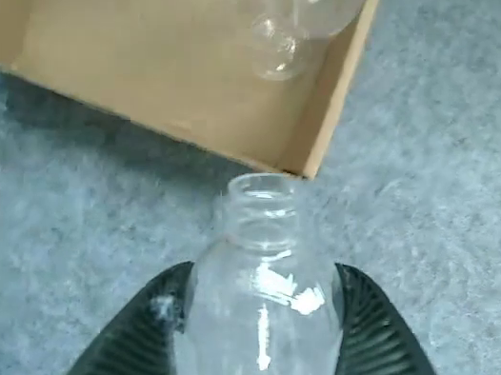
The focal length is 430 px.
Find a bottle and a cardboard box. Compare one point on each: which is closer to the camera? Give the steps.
Bottle: pixel (236, 310), depth: about 10.8 cm
Cardboard box: pixel (137, 43), depth: about 21.1 cm
Compare the depths: 10.8 < 21.1
Answer: bottle
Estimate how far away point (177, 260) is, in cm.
22.1
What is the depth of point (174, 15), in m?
0.213
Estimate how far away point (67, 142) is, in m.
0.211
